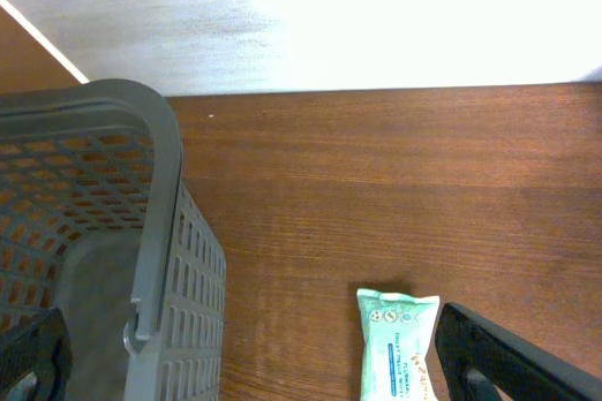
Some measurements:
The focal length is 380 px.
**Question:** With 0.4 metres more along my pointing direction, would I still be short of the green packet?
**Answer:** No.

